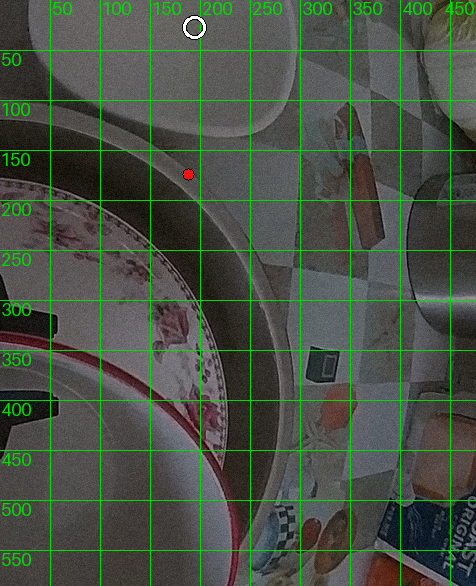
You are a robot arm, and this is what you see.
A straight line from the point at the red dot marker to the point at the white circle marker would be eleven centimetres long.
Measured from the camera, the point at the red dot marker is seventeen centimetres away.
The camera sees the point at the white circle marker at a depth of twenty-two centimetres.
